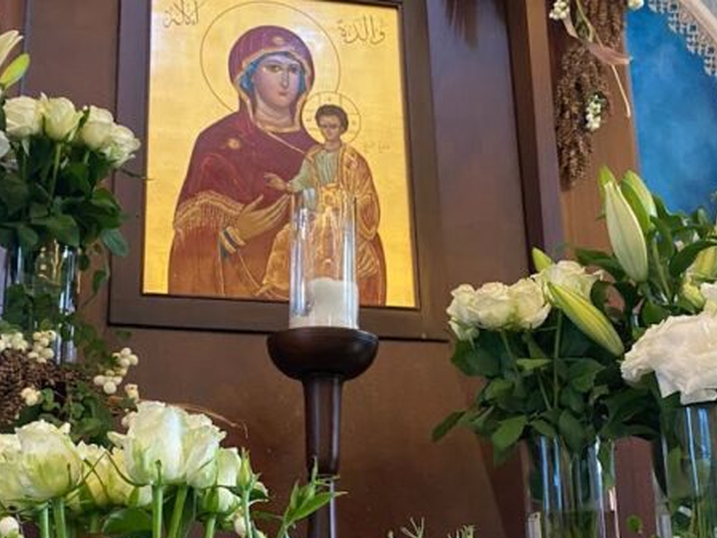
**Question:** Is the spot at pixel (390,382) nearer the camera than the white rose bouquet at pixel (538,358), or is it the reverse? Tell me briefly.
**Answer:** The white rose bouquet at pixel (538,358) is closest.

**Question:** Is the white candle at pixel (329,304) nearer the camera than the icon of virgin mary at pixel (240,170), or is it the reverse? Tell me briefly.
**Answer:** The white candle is closest.

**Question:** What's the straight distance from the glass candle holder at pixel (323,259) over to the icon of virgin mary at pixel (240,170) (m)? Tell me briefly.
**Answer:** Just about 0.35 m.

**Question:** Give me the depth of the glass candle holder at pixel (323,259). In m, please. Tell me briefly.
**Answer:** Around 2.23 m.

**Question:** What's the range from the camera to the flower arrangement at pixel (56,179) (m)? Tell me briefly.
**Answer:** About 2.21 m from the camera.

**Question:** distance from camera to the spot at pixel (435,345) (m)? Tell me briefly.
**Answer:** It's roughly 2.51 m from the lens.

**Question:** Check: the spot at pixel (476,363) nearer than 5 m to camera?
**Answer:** yes

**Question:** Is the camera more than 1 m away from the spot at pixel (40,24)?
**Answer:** yes

